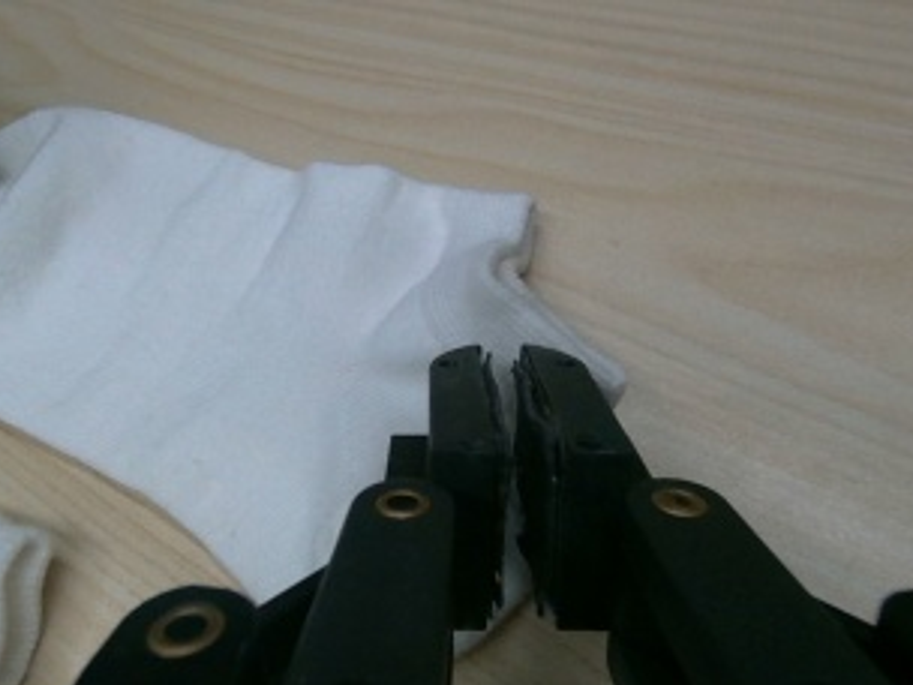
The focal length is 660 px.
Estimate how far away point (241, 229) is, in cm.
14.7
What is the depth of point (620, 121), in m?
0.149
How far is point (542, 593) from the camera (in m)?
0.077
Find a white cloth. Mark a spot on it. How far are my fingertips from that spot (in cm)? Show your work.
Where the fingertips would meet: pixel (495, 398), depth ≈ 11.2 cm
White cloth: pixel (190, 304), depth ≈ 13.6 cm
Forward = object depth - fingertip depth = 13.6 - 11.2 = 2.4 cm
Right of the fingertips ≈ -6.1 cm
Down from the fingertips ≈ -1.8 cm
Total distance = √(forward² + right² + down²) = √(2.4² + (-6.1)² + (-1.8)²) = 6.8 cm
